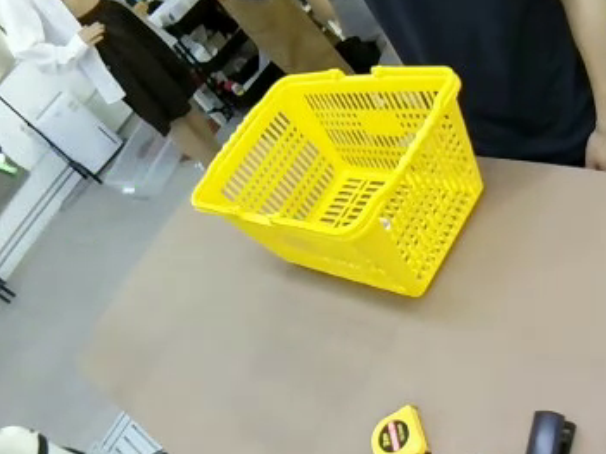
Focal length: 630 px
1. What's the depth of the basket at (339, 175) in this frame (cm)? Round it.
That's 102 centimetres.
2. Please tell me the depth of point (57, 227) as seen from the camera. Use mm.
4265 millimetres, roughly.
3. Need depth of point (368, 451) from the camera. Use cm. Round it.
It's 69 centimetres away.
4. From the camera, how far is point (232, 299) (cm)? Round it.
It's about 101 centimetres away.
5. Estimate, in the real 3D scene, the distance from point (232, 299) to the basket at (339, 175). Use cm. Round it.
The distance is about 27 centimetres.
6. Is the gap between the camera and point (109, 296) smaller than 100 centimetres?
No.
